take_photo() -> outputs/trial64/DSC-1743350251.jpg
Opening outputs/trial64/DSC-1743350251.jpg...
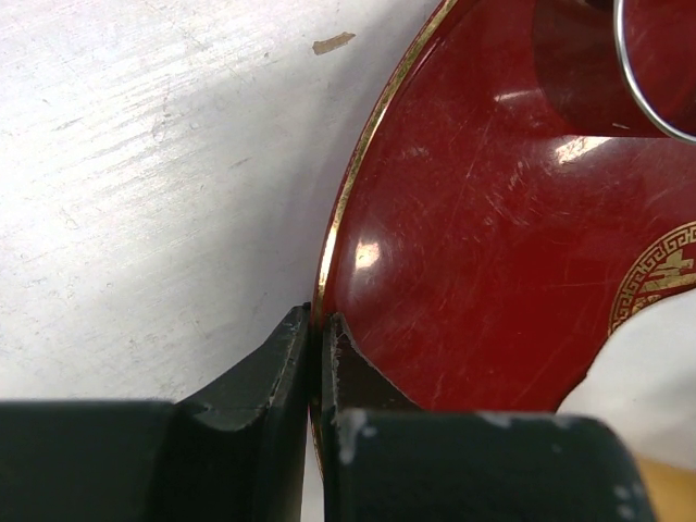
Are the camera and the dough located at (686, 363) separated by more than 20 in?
no
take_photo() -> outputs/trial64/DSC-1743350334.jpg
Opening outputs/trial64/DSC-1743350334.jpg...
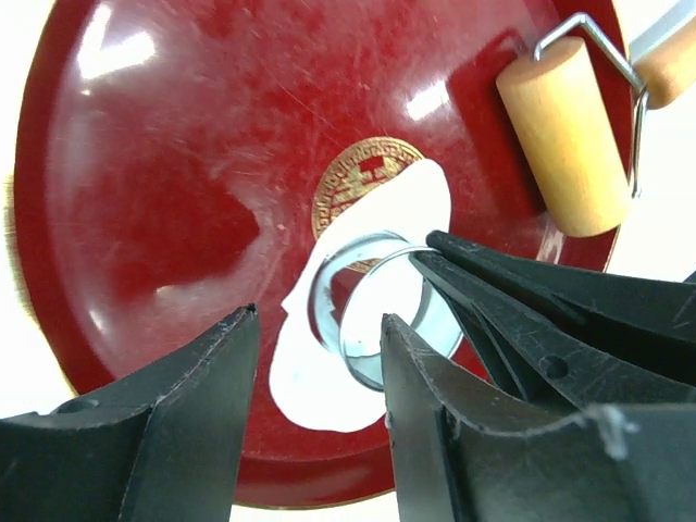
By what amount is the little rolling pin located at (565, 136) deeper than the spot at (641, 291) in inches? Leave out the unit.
2.5
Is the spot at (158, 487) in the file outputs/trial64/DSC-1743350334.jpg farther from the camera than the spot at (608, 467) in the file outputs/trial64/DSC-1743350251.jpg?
yes
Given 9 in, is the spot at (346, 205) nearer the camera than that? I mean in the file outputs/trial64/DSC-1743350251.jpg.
yes
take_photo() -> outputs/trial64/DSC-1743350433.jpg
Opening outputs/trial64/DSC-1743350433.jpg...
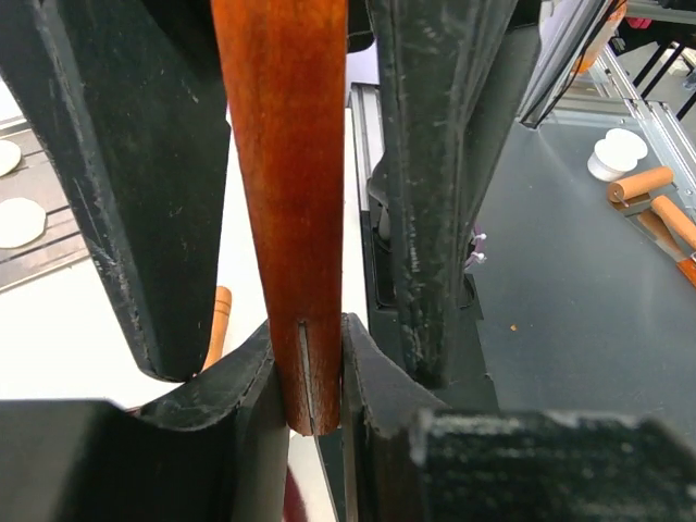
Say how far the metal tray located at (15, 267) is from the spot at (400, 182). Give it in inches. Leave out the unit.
22.9
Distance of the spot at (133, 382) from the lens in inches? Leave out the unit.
18.1
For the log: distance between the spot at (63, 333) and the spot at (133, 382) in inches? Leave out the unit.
3.7
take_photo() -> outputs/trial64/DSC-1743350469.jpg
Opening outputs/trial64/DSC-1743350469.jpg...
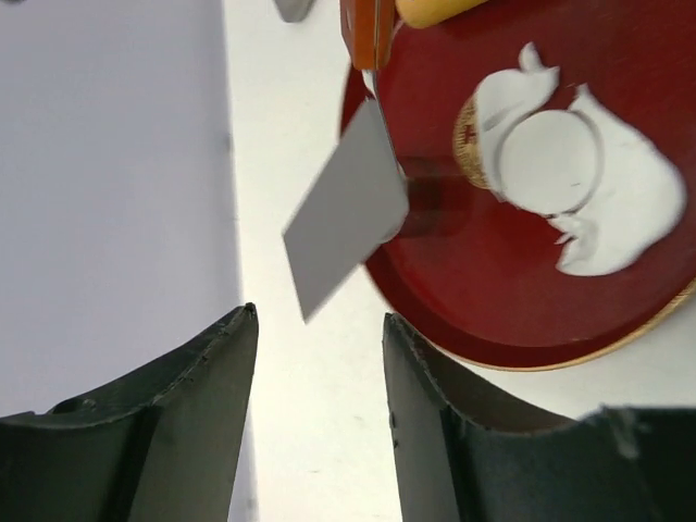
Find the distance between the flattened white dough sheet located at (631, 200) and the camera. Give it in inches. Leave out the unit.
9.7
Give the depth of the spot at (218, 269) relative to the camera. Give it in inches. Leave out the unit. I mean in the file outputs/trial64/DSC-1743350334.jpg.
8.1
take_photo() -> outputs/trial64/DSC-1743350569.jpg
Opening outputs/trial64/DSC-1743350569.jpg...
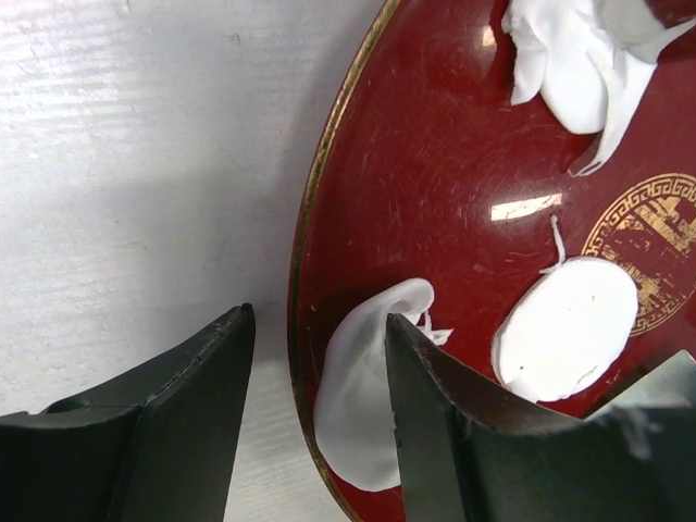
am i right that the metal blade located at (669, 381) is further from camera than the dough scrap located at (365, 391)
yes
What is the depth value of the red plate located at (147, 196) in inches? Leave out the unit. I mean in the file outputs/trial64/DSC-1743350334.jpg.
7.2
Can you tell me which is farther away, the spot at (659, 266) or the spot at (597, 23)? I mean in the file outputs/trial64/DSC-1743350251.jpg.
spot at (659, 266)
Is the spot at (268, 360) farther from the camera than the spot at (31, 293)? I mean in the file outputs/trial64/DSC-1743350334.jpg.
yes
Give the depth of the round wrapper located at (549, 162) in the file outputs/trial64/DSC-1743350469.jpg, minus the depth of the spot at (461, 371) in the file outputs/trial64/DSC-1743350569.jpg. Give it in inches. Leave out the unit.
7.3
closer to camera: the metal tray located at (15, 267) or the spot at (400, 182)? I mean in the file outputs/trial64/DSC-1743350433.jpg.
spot at (400, 182)
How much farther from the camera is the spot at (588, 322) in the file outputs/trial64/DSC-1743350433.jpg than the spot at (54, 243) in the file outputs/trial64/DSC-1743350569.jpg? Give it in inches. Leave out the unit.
18.0
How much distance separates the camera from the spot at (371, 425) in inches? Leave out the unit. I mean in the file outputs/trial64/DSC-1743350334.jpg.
10.5
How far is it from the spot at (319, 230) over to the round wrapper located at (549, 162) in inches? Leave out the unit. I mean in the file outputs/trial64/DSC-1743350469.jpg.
5.7
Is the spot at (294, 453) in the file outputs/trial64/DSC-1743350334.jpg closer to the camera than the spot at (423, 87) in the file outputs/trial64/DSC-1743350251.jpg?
no
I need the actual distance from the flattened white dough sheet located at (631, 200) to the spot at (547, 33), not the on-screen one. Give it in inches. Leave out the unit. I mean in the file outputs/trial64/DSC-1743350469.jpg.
4.4
